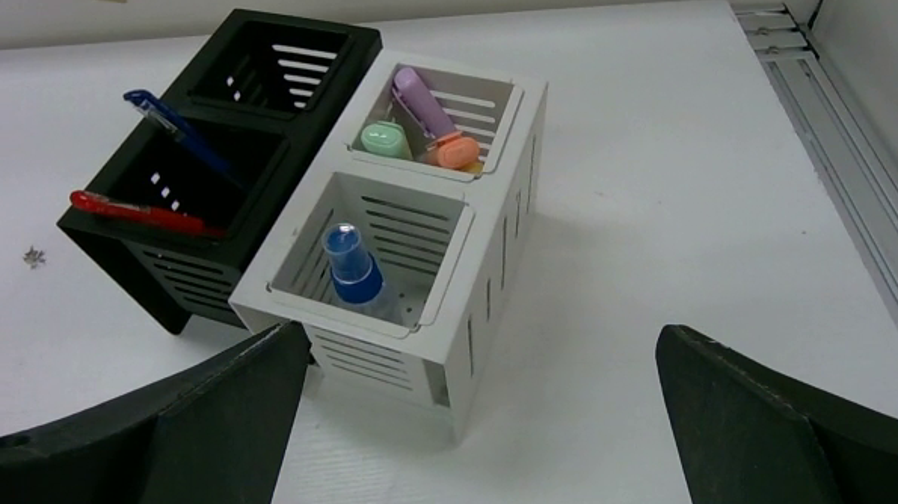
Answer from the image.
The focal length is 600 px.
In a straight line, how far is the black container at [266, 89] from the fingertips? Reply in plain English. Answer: roughly 34.0 centimetres
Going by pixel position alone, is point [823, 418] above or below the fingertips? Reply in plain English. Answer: Point [823, 418] appears below the fingertips in the image.
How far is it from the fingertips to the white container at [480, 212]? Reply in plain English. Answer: Around 14.9 centimetres, I'd say.
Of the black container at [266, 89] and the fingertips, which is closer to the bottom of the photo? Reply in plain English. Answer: The fingertips are closer to the bottom edge than the black container at [266, 89].
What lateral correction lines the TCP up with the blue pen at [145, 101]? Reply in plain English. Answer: For the blue pen at [145, 101]: 18.0 centimetres to the left.
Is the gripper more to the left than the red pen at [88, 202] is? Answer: no
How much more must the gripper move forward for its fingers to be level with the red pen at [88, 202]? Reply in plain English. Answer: It's 12.7 centimetres.
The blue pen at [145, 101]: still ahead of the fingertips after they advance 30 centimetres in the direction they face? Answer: no
